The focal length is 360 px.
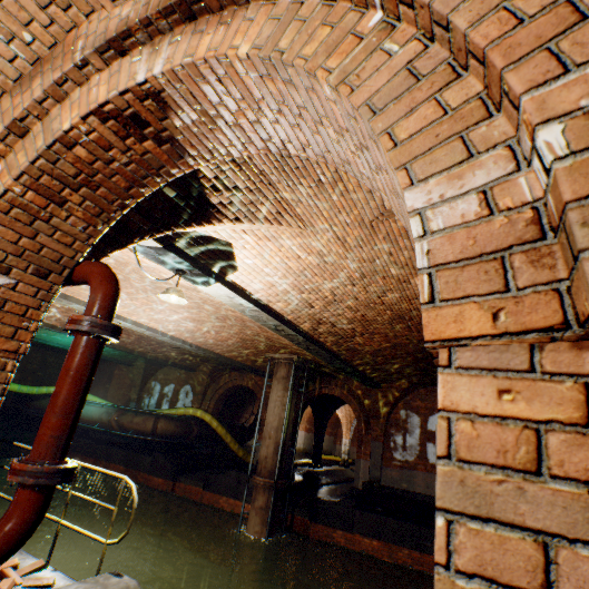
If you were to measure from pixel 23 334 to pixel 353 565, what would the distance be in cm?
1287

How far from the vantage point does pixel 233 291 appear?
6233 mm

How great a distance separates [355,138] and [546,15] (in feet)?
2.55

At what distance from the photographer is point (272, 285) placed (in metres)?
6.37

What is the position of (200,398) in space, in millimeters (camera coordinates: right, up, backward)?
(-5068, -5652, -19422)

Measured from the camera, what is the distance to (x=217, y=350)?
13.0 m

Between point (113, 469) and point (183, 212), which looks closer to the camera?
point (183, 212)

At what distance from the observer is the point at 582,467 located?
62 centimetres

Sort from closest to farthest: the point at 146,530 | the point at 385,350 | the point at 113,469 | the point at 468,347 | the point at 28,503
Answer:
1. the point at 468,347
2. the point at 28,503
3. the point at 385,350
4. the point at 146,530
5. the point at 113,469

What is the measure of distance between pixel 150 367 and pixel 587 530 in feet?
76.2

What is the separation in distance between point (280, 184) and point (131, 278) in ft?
17.2

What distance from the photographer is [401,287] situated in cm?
608

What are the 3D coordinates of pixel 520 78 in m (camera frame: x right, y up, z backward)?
(0.50, 0.48, -0.78)

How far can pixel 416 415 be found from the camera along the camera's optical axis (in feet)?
47.3

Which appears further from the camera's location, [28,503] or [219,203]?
[219,203]

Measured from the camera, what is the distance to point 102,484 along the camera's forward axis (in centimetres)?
1769

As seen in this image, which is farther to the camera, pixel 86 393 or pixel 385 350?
pixel 385 350

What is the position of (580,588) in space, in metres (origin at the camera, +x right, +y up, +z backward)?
(0.47, -0.48, -0.56)

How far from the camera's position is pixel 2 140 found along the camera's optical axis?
2537mm

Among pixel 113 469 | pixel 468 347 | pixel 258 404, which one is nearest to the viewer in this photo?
pixel 468 347

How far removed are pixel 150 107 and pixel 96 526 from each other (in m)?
20.8

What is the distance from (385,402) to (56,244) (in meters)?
13.9

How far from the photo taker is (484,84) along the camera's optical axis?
3.08ft
